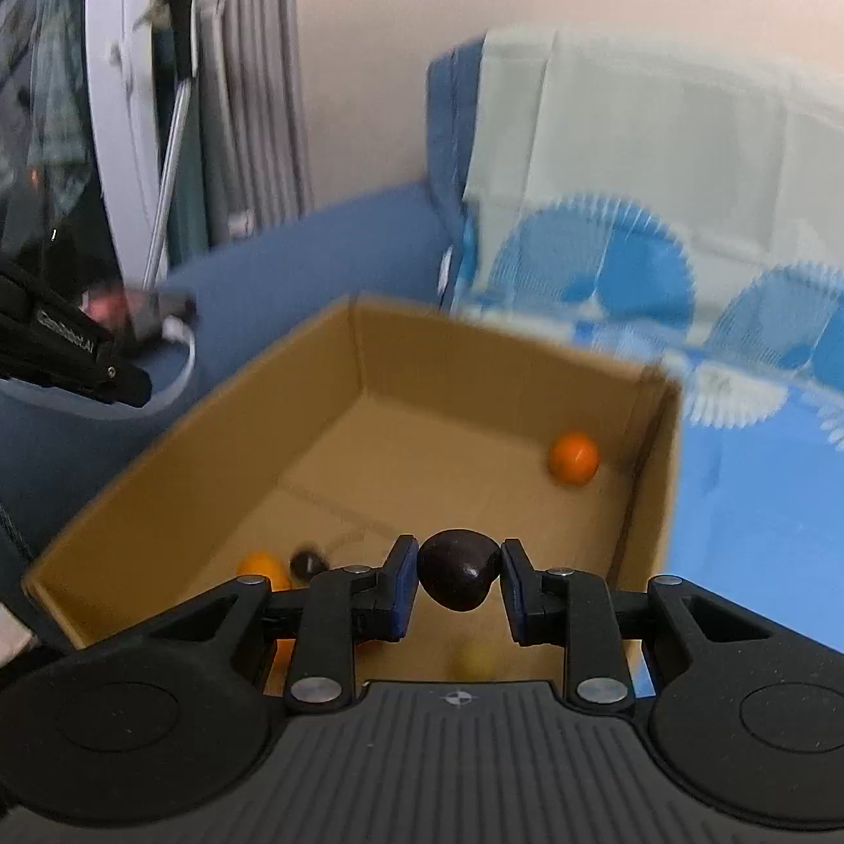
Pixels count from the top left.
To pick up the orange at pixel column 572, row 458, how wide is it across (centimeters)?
In reality, the orange at pixel column 572, row 458 is 4.1 centimeters wide.
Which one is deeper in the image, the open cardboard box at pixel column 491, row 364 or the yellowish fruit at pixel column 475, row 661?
Comparing the open cardboard box at pixel column 491, row 364 and the yellowish fruit at pixel column 475, row 661, the more distant object is the open cardboard box.
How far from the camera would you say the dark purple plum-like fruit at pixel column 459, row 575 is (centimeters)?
Seen from the camera, the dark purple plum-like fruit at pixel column 459, row 575 lies at a depth of 12.4 centimeters.
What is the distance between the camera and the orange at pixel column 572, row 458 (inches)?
The orange at pixel column 572, row 458 is at a depth of 14.2 inches.
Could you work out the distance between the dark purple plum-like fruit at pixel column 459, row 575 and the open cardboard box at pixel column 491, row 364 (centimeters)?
Taking depth into account, the dark purple plum-like fruit at pixel column 459, row 575 and the open cardboard box at pixel column 491, row 364 are 27.5 centimeters apart.
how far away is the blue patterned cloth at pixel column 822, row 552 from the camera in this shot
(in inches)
The depth of the blue patterned cloth at pixel column 822, row 552 is 13.2 inches.
